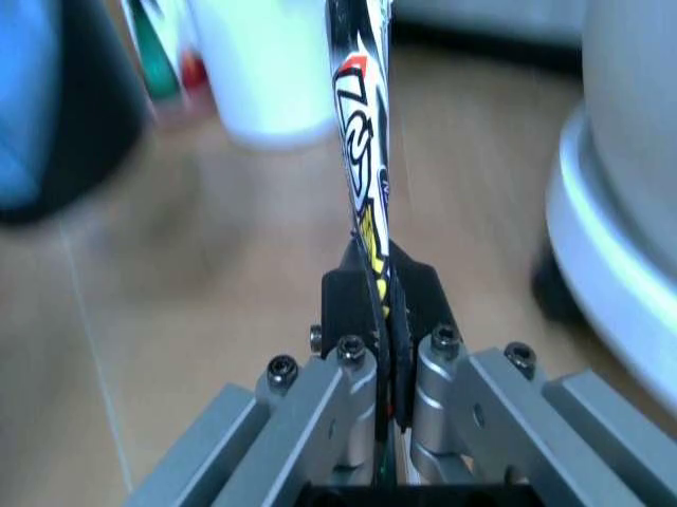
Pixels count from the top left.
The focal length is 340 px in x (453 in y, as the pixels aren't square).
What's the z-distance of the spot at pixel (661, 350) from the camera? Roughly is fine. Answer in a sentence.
The camera is 21 cm from the spot at pixel (661, 350).
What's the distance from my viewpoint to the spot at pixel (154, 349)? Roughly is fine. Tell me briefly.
38 cm.
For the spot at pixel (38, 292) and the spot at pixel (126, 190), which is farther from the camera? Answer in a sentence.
The spot at pixel (126, 190) is further.
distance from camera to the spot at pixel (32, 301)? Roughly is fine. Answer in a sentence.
It's roughly 47 cm from the lens.
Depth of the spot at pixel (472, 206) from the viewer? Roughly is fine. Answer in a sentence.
The depth is 45 cm.
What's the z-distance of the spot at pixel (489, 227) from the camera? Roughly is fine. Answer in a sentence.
The camera is 42 cm from the spot at pixel (489, 227).
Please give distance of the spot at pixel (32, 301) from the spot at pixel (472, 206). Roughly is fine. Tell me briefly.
Straight line: 61 cm.
